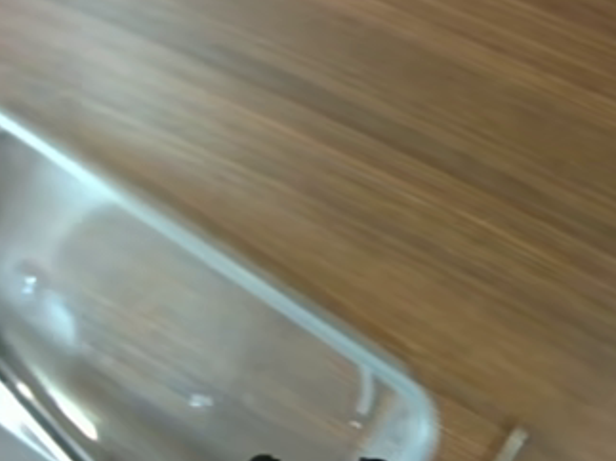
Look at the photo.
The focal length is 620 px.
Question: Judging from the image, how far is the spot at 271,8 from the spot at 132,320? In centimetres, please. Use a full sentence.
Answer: The distance from the spot at 271,8 to the spot at 132,320 is 18.3 centimetres.

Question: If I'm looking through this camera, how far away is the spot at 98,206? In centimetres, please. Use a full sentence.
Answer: The spot at 98,206 is at a depth of 34.4 centimetres.

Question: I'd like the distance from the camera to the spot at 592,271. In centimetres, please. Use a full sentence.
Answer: The estimated depth of the spot at 592,271 from the camera is 29.7 centimetres.

